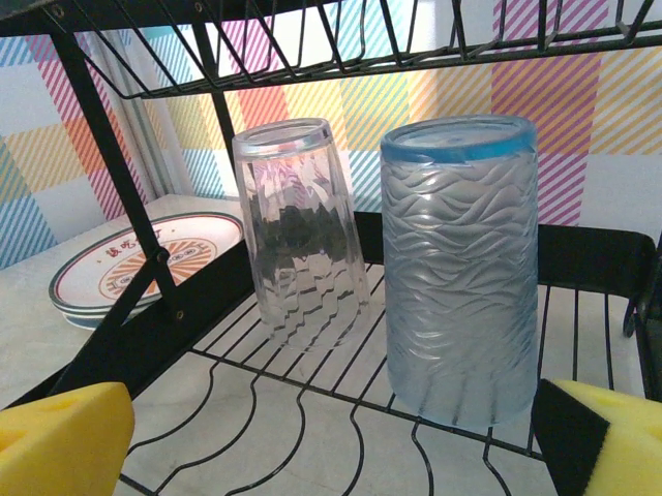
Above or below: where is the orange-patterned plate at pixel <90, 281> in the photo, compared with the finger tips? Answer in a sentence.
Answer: The orange-patterned plate at pixel <90, 281> appears above the finger tips in the photo.
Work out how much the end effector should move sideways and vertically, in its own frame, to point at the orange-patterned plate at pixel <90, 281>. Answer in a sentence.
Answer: The gripper should go 25.0 cm to the left and 14.4 cm down.
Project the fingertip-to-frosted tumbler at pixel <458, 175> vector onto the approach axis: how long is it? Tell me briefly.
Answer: 8.7 cm.
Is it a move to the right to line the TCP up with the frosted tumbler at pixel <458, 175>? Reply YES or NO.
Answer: YES
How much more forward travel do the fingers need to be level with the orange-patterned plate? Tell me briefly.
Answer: Approximately 29.5 cm.
